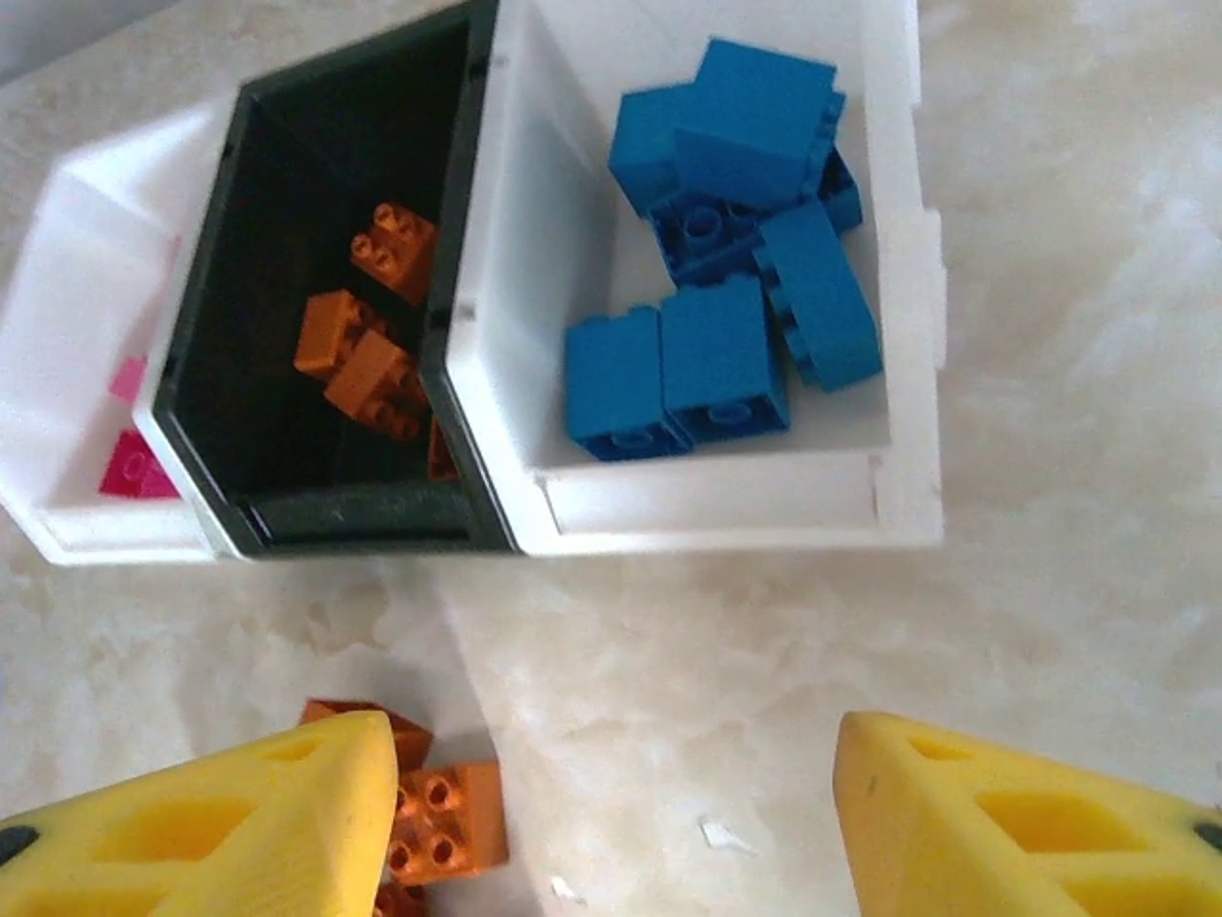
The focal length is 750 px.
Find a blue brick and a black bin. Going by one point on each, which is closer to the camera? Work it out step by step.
Blue brick: at (722, 381), depth ≈ 21.7 cm
Black bin: at (371, 123), depth ≈ 29.4 cm
Compare the depths: 21.7 < 29.4
Answer: blue brick
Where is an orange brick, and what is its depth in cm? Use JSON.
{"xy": [413, 740], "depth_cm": 25.2}
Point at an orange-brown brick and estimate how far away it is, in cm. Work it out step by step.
Pixel: (447, 835)
Edges: (438, 771), (450, 877)
Size in pixels = √((450 − 438)² + (877 − 771)²) = 107 px
Physical size ≈ 3.0 cm
Depth = focal length × physical size ÷ size in pixels = 750 × 3.0 ÷ 107 = 21.0 cm
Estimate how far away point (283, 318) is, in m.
0.29
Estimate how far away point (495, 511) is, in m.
0.23
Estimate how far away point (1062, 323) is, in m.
0.22
